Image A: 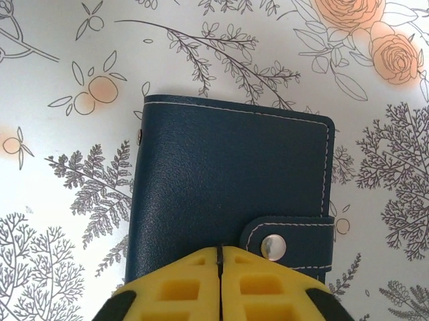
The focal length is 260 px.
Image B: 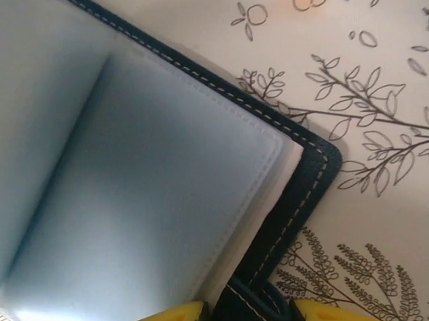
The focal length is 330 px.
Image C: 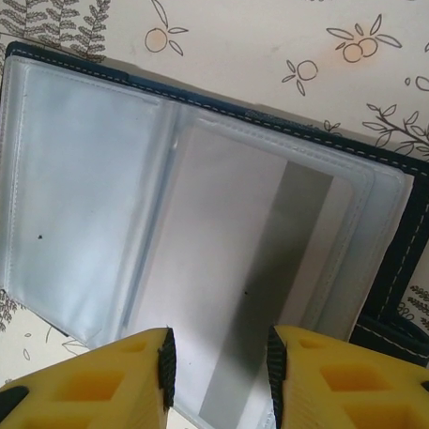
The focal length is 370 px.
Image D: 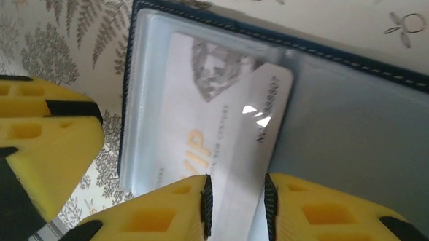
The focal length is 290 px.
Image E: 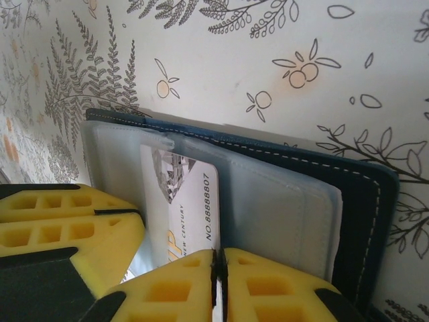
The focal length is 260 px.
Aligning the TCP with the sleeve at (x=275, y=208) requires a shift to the right.
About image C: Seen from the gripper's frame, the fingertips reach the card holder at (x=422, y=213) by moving 51 mm to the right, 30 mm up and 14 mm forward.
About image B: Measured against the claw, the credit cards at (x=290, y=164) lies right.
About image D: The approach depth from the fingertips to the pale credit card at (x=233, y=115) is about 23 mm.
